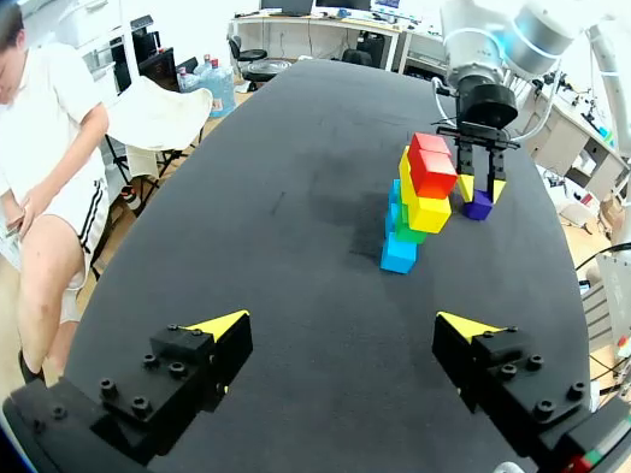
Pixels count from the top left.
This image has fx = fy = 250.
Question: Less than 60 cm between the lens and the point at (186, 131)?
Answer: No.

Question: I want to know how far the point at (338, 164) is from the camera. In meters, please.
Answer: 0.364 m.

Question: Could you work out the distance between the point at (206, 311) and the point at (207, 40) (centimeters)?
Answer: 264.7 cm.

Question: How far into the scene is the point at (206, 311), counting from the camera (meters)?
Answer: 0.234 m.

